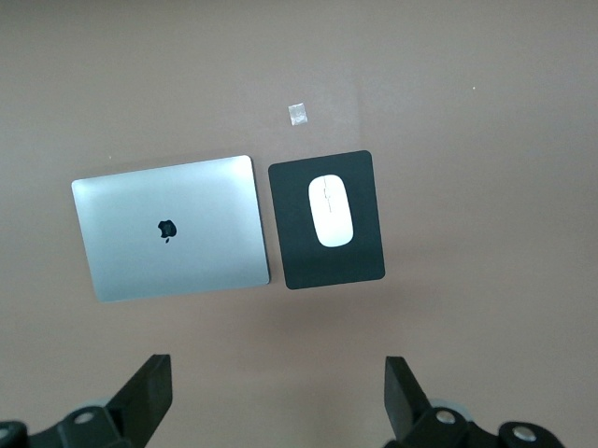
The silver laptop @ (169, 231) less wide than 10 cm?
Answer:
Nope.
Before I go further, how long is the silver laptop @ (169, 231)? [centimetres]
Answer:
About 31 cm.
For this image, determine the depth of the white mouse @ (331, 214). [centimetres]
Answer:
About 58 cm.
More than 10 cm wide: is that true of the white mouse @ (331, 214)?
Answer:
Nope.
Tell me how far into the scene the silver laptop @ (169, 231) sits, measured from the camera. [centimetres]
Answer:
About 59 cm.
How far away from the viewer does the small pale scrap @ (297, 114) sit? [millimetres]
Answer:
About 562 mm.
